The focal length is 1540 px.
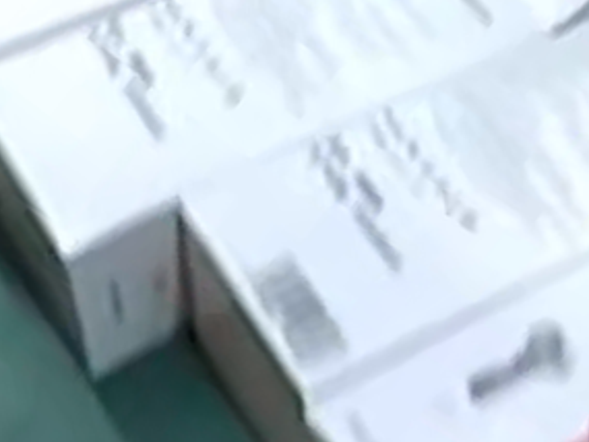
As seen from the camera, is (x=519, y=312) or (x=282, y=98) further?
(x=282, y=98)

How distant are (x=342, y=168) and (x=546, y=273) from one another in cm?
6.5

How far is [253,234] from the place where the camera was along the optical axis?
42.2 centimetres

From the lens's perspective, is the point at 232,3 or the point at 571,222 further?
the point at 232,3

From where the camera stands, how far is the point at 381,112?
44.6 cm

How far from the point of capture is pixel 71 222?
42.4 centimetres

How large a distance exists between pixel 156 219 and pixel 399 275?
0.230 feet

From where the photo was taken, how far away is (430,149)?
43.7cm

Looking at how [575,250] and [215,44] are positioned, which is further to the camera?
[215,44]

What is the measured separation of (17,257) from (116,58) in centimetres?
8.1

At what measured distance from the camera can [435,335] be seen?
15.77 inches

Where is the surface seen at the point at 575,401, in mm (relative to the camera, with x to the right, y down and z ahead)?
(71, 46, 387)

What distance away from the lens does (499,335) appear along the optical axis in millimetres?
401

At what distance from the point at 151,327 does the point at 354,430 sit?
108mm

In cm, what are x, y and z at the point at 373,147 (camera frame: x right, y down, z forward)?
(2.2, -2.1, 43.9)

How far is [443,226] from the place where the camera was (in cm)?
42.5

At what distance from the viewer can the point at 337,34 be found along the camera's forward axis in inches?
18.29

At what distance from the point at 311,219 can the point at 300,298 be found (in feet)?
0.09

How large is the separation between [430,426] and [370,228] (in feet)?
0.21

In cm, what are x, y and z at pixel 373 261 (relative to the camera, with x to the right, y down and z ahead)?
(2.1, 1.1, 41.8)

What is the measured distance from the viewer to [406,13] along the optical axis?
1.543 ft
